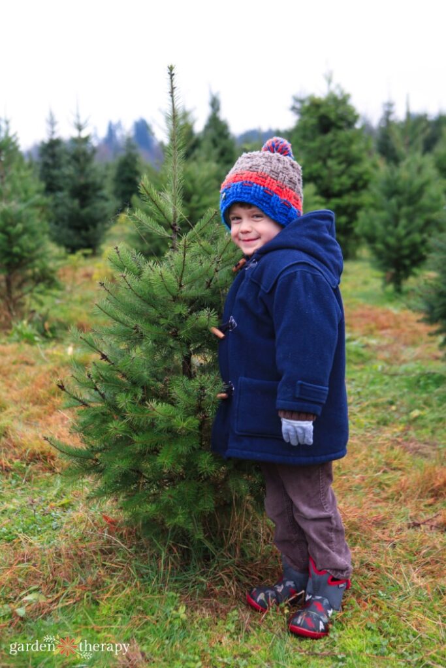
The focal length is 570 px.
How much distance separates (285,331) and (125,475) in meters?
0.99

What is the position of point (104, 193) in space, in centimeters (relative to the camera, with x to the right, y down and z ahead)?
(-289, -344, 1383)

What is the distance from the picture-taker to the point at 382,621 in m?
2.44

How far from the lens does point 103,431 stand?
2439 millimetres

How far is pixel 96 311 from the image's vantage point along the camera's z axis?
248 cm

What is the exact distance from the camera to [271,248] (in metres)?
2.29

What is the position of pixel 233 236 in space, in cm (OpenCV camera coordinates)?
(5, -42, 246)

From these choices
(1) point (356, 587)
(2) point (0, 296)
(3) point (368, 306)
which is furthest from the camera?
(3) point (368, 306)

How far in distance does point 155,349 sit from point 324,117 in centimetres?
1286

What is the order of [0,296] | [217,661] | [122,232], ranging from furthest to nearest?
1. [122,232]
2. [0,296]
3. [217,661]

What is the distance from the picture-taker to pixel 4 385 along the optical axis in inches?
193

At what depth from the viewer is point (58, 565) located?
2.66 metres

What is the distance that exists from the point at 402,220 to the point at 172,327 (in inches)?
338

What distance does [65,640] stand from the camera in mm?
2234

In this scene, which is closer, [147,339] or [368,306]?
[147,339]

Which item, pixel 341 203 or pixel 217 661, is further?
pixel 341 203

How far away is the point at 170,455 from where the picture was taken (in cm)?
228

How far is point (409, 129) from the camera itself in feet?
43.6

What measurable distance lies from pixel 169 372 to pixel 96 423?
0.39m

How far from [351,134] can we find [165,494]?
13022 millimetres

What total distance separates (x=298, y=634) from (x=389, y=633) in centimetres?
39

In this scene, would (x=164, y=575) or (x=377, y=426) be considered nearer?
(x=164, y=575)

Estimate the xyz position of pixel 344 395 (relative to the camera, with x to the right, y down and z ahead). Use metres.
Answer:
(0.51, 0.26, 2.39)
